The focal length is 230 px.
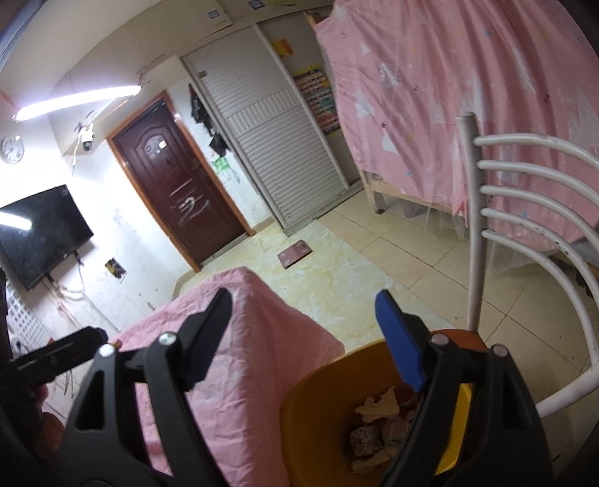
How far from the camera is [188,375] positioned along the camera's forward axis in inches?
2.40

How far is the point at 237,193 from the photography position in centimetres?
254.4

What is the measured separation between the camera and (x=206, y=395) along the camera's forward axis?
18.1cm

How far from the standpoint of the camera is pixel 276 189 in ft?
6.744

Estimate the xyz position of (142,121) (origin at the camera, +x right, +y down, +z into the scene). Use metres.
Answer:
(-1.898, -1.360, 1.978)

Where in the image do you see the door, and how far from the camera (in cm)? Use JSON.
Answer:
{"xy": [175, 191], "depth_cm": 238.7}

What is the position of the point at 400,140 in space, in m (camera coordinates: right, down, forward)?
(0.520, -0.513, 1.085)

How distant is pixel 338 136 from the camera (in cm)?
209.9

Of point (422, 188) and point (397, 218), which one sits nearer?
point (422, 188)

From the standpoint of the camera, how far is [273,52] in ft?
5.214

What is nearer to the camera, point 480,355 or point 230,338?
point 480,355

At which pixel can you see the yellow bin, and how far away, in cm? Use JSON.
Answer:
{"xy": [319, 412], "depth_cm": 27.5}

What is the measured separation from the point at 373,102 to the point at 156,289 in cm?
254.9

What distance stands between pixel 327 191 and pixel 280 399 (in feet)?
6.878

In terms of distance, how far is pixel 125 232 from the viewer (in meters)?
1.998

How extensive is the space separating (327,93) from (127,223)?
2.596 m

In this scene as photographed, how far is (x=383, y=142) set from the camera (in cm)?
120.5

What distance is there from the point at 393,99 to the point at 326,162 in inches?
45.07

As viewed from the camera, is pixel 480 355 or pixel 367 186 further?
pixel 367 186
